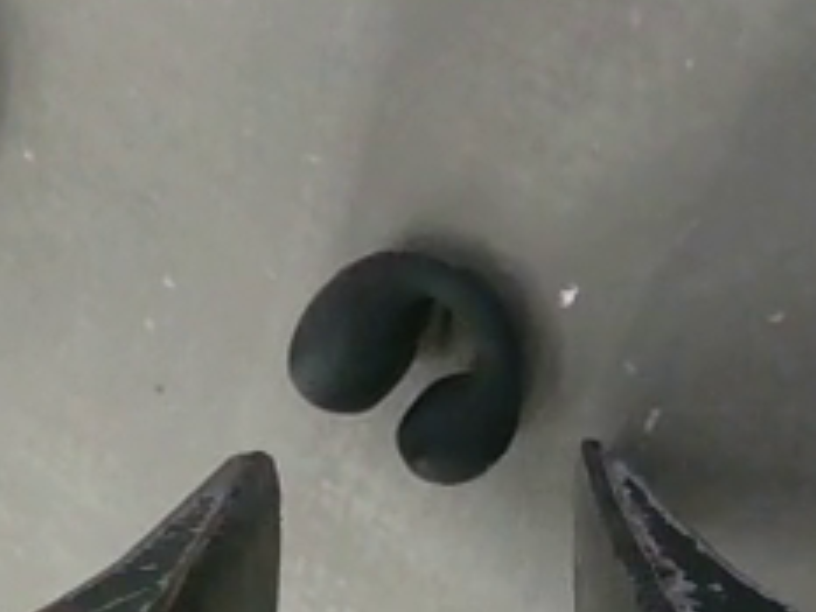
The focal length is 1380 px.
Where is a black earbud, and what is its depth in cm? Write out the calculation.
Position in the image: (358, 337)
Opposite edges: (322, 291), (517, 421)
Size in the image = sqrt((517 - 322)**2 + (421 - 291)**2) = 234 px
Actual size ~ 2.7 cm
Depth = focal length * actual size / size in the image = 1380 * 2.7 / 234 = 15.9 cm
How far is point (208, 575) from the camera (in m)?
0.105
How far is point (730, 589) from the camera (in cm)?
10.4
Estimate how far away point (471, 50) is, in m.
0.144
